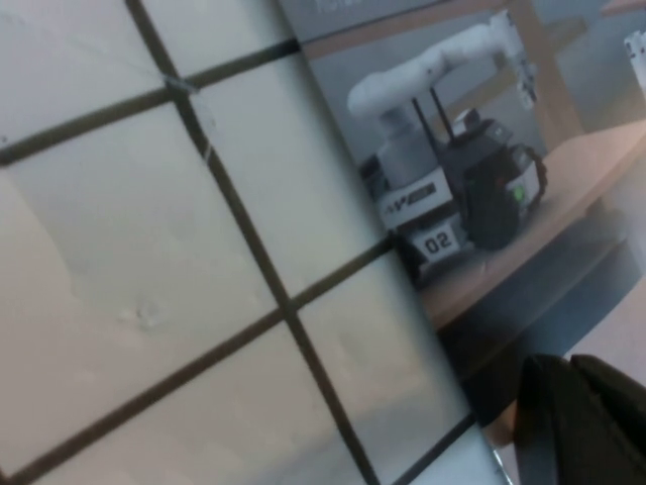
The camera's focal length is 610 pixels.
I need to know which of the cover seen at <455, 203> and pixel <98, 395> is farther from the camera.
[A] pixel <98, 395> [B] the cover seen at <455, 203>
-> B
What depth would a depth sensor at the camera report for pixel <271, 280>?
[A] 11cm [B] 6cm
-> A
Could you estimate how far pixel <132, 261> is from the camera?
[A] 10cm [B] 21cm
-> A
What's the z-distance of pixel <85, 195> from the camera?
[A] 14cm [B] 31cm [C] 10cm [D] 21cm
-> C
